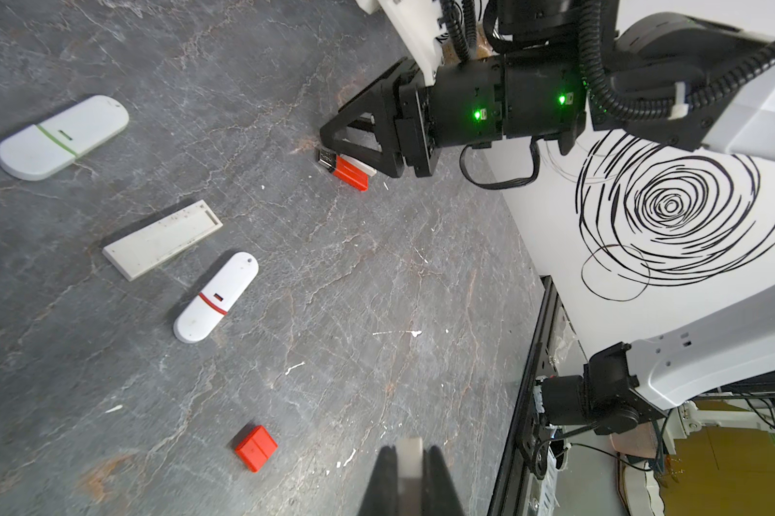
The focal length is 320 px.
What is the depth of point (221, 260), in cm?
20.1
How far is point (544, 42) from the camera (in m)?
0.219
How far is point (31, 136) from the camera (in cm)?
14.5
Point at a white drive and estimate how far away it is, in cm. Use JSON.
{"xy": [222, 290], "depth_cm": 19.0}
